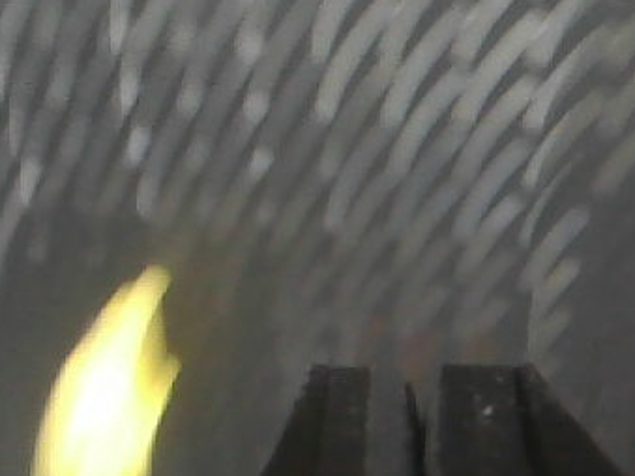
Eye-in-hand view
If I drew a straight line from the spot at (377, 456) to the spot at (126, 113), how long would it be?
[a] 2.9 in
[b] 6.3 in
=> b
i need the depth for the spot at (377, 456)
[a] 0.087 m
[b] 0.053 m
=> a
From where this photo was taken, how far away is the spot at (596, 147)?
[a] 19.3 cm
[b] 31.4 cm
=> a
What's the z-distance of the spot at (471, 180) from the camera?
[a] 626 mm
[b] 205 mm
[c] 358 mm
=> b
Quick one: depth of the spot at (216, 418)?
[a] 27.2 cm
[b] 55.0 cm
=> a
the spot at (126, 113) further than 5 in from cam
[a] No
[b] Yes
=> b
